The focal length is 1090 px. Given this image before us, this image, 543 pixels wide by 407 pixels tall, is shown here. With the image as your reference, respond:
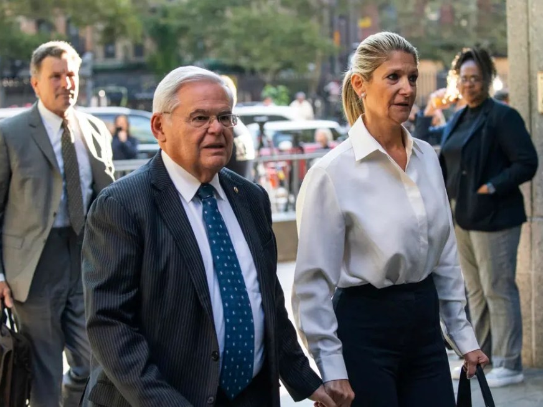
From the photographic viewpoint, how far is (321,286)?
3.66 m

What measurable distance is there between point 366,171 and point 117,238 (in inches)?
41.1

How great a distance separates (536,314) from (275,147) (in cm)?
1705

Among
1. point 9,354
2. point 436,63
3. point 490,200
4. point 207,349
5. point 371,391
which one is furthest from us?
point 436,63

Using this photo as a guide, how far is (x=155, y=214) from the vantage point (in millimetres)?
3078

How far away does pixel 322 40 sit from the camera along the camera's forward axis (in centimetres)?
5454

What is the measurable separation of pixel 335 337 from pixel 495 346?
10.9 ft

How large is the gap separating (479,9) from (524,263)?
45174mm

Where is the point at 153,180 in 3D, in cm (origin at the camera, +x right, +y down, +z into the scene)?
(-34, -7, 314)

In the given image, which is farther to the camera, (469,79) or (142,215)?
(469,79)

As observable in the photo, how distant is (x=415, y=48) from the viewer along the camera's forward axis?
380 cm

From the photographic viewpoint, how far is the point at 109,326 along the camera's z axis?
9.79 ft

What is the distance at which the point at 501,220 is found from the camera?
6426 millimetres

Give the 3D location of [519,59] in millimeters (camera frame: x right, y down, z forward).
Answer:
(1603, -934, 7013)

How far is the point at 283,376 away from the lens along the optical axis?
3344 millimetres

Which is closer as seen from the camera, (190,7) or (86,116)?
(86,116)

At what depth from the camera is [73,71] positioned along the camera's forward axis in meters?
5.46

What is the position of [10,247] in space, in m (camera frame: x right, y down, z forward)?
(-1.28, 0.21, 5.33)

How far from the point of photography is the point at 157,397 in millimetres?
2928

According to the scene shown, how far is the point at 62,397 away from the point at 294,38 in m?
48.9

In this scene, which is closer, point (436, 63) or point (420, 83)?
point (420, 83)

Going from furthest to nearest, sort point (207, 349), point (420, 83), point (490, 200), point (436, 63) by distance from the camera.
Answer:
point (436, 63)
point (420, 83)
point (490, 200)
point (207, 349)

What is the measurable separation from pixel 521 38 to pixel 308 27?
1841 inches
